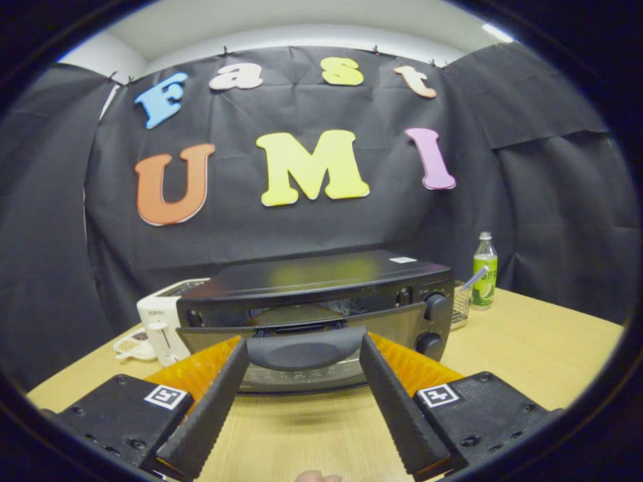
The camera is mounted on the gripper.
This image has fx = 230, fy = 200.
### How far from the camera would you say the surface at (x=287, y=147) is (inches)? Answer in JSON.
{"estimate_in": 28.8}

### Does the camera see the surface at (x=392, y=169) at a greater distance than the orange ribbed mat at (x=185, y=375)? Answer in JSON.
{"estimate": true}

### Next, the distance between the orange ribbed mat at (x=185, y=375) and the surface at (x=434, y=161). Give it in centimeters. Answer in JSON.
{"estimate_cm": 92.9}

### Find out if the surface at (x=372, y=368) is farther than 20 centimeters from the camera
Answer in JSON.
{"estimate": false}

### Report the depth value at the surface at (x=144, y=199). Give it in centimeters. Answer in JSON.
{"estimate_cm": 62.7}

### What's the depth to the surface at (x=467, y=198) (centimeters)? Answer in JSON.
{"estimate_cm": 76.0}

